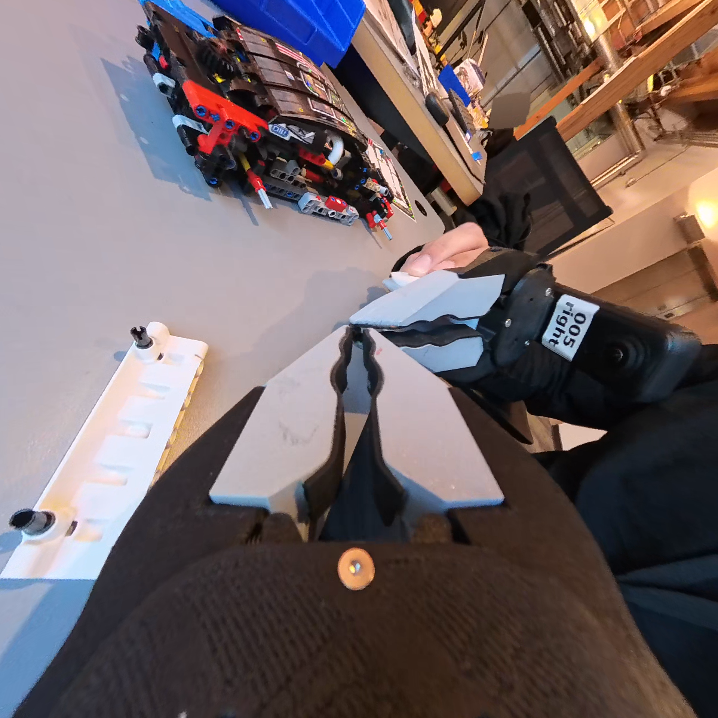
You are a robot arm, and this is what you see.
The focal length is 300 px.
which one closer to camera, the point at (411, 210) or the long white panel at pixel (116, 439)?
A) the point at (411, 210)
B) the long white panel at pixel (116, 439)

B

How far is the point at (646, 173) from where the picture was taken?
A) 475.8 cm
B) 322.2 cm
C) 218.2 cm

A

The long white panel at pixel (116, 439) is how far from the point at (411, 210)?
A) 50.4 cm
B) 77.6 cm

A

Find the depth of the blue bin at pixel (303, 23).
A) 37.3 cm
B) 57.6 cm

A

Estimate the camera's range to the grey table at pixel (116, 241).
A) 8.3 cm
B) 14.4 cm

B

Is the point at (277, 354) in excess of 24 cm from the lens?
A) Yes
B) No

B

